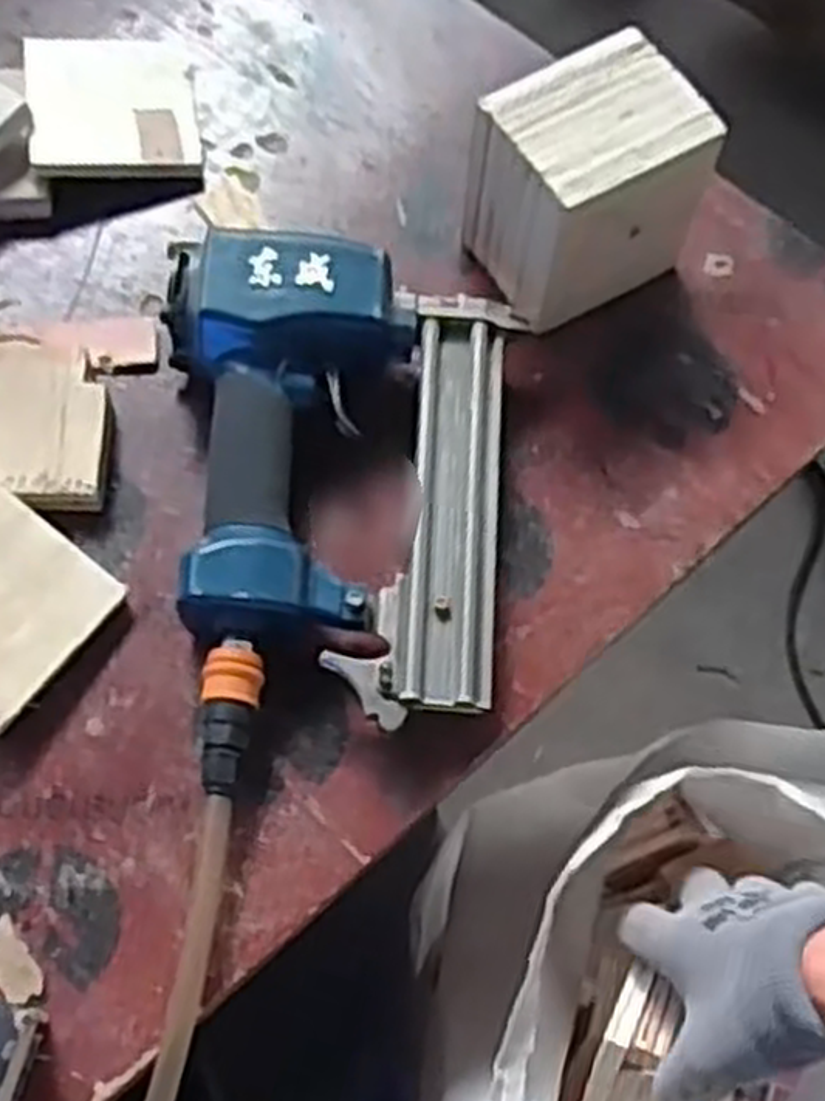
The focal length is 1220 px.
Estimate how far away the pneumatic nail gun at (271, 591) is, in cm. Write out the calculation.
Opposite edges: (209, 230), (233, 781)
Real size ≈ 25.4 cm
Size in pixels = √((233 − 209)² + (781 − 230)²) = 552 px
Distance from the camera = focal length × real size ÷ size in pixels = 1220 × 25.4 ÷ 552 = 56.1 cm
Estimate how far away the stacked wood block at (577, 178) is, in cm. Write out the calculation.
Opposite edges: (462, 246), (720, 118)
Real size ≈ 14.3 cm
Size in pixels = √((720 − 462)² + (246 − 118)²) = 288 px
Distance from the camera = focal length × real size ÷ size in pixels = 1220 × 14.3 ÷ 288 = 60.6 cm
